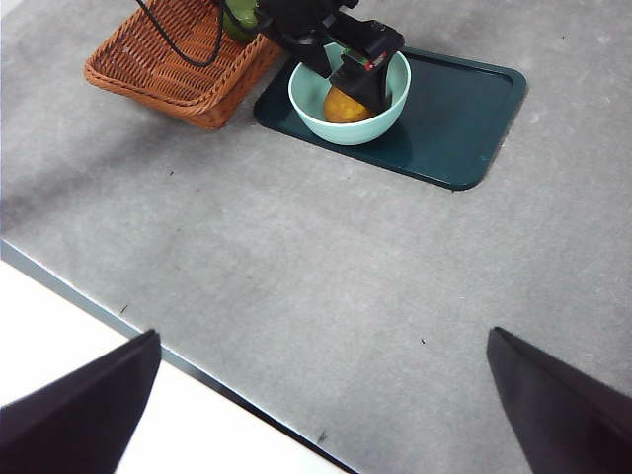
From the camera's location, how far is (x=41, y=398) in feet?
0.280

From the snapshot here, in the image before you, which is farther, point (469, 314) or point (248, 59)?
point (248, 59)

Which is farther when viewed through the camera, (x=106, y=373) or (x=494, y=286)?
(x=494, y=286)

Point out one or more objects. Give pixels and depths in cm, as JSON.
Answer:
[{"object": "bowl", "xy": [395, 89], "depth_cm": 44.5}, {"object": "golden fruit", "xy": [341, 108], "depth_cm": 43.6}]

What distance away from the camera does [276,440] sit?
0.341m

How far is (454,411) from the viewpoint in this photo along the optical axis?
1.083ft

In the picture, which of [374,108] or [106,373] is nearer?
[106,373]

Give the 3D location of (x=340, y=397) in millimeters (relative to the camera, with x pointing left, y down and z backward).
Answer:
(-13, 126, -347)

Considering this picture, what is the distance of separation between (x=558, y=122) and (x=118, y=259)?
17.90 inches

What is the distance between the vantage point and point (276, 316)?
1.274 feet

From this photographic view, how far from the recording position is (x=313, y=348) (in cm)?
37.0

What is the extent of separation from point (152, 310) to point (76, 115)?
0.309 m

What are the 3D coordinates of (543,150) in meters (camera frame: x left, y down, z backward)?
(-0.210, -0.081, -0.428)

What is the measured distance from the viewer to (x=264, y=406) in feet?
1.160

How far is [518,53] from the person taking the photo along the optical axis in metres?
0.494

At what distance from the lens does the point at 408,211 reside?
0.419m

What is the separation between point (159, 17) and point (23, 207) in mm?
282

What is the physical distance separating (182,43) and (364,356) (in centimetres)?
47.0
